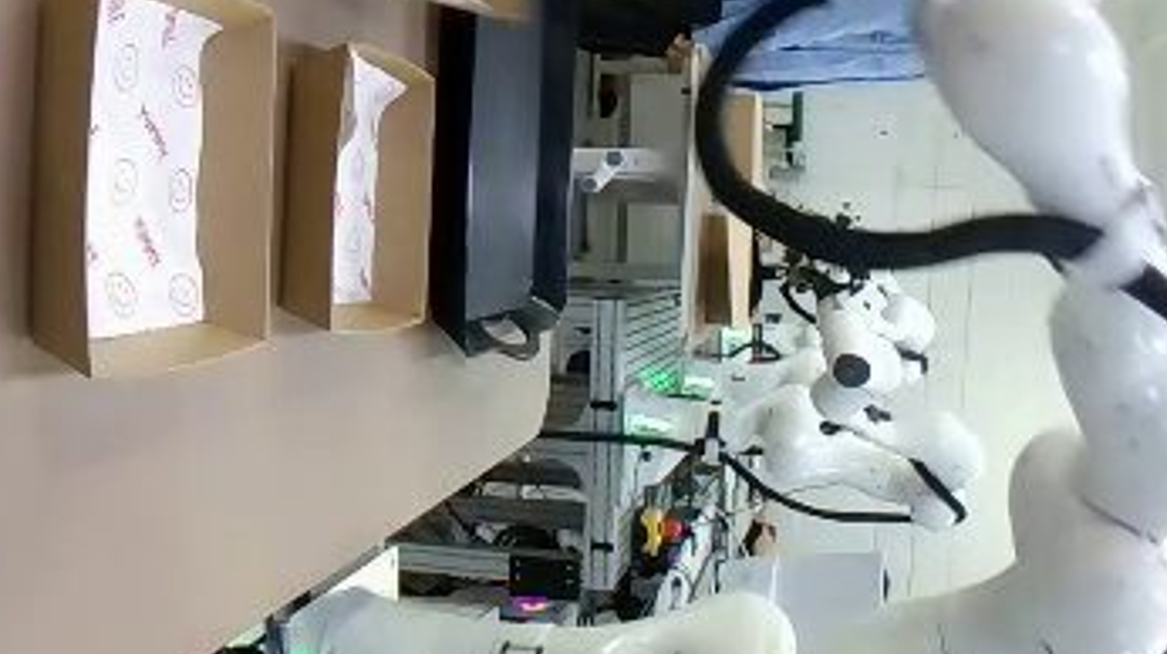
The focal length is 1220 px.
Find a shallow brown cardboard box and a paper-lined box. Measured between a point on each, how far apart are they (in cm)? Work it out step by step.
Shallow brown cardboard box: pixel (325, 75), depth ≈ 57.4 cm
Paper-lined box: pixel (153, 227), depth ≈ 46.6 cm
Difference in the image plane ≈ 9.8 cm
Depth difference = 57.4 − 46.6 = 10.8 cm
Straight-line distance = √(difference in the image plane² + depth difference²) = √(9.8² + 10.8²) = 14.6 cm
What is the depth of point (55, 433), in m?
0.410
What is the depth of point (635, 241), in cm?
295.0
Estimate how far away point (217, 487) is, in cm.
53.2
